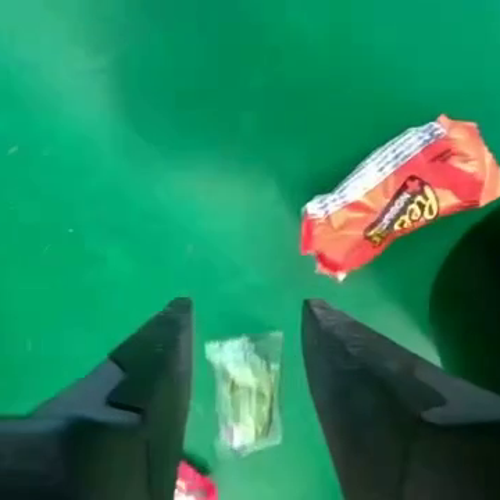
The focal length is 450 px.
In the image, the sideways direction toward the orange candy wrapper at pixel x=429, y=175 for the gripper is right.
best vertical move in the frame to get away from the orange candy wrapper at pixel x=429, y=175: down
